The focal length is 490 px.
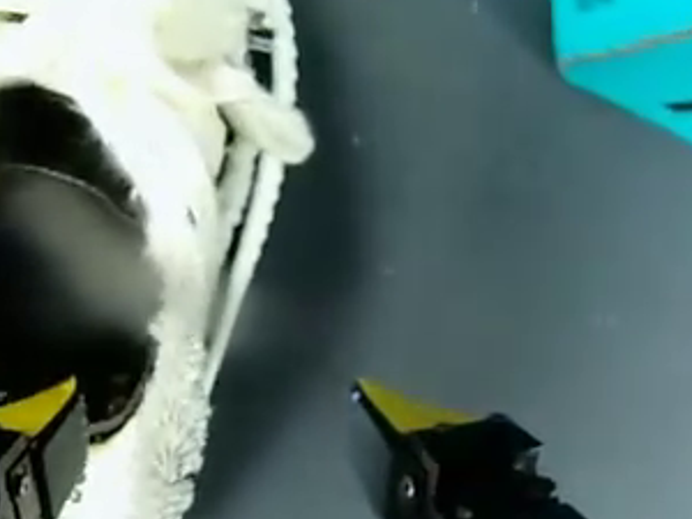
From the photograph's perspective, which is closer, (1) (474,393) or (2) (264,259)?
(2) (264,259)

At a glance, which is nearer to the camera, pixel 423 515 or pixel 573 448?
pixel 423 515

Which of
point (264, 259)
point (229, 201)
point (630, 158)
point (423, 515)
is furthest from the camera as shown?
point (630, 158)

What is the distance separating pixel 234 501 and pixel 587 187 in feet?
0.646

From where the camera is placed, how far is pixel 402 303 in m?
0.180

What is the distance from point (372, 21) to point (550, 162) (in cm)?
9.3

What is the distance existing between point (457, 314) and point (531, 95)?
9.2 cm

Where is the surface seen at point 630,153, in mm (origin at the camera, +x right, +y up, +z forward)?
(143, 46, 207)

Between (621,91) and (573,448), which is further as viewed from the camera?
(573,448)

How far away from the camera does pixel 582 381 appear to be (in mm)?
218

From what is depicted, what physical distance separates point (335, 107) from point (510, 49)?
0.266ft

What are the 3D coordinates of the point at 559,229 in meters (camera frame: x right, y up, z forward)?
(0.093, 0.011, 0.197)

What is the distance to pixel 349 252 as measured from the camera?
170 mm

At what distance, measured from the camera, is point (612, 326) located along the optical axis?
0.219 meters

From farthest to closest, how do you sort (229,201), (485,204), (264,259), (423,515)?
1. (485,204)
2. (264,259)
3. (229,201)
4. (423,515)

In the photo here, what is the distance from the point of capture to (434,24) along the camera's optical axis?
6.58 inches

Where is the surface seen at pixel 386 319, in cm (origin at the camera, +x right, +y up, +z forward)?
(1.5, -2.2, 17.9)

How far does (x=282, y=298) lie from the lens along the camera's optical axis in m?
0.166

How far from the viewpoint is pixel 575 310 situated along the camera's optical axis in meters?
0.208

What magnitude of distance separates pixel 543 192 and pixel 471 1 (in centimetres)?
8.1

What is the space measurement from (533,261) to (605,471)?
0.511 feet

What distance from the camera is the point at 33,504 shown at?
6.7cm

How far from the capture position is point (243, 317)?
6.43 inches
